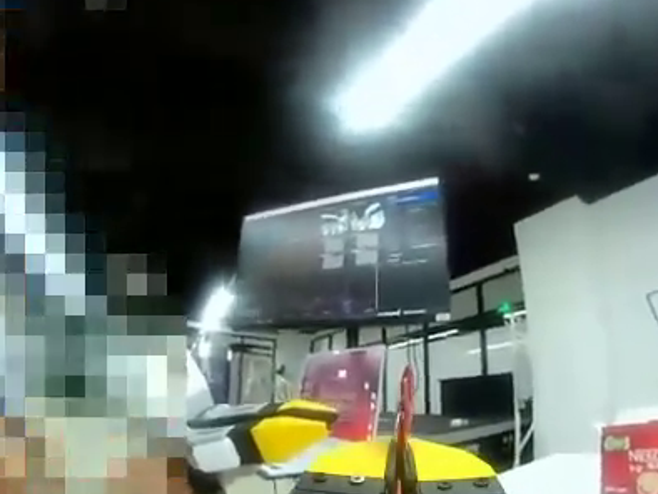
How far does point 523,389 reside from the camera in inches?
91.24

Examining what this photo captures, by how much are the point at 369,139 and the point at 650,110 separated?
2087mm

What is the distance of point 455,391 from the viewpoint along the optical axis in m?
3.391

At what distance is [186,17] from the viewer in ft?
5.299

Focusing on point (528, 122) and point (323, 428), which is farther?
point (528, 122)

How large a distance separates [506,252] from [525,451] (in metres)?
2.119

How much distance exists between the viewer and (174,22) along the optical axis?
163.6cm

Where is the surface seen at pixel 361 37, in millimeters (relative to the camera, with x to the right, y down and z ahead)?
(125, -1169, 1720)

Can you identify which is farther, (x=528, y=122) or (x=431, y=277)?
(x=528, y=122)

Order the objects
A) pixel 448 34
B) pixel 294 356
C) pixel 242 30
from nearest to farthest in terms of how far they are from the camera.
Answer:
1. pixel 448 34
2. pixel 242 30
3. pixel 294 356

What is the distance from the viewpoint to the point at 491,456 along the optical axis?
2135mm

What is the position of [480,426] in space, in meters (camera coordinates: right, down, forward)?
(1.048, 1.302, 2.145)

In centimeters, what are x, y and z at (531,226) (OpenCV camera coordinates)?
(182.1, -21.7, 283.4)

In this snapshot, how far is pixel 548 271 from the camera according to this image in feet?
8.404

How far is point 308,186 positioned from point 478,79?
5.292 feet

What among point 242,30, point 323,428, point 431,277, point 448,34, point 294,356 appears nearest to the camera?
point 323,428

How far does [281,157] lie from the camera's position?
2.683m

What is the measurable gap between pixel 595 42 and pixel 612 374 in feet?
7.759

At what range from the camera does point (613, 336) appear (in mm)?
2036

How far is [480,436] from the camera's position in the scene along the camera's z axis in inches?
83.26

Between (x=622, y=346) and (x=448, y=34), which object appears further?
(x=622, y=346)

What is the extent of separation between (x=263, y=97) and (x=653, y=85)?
2620mm

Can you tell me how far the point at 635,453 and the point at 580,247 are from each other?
251.1 centimetres
